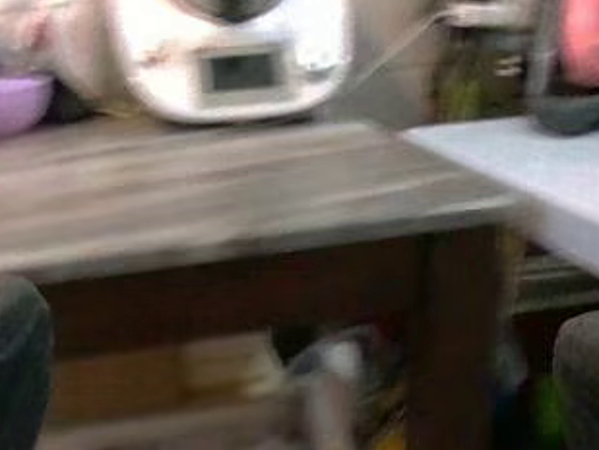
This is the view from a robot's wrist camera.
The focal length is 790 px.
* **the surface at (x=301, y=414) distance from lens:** 103.1 cm.
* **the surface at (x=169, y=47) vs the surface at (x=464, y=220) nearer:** The surface at (x=464, y=220).
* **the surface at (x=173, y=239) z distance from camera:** 55.7 cm.
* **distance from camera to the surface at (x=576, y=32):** 86.4 cm.
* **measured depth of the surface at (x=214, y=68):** 93.4 cm.
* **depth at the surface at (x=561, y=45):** 87.4 cm.
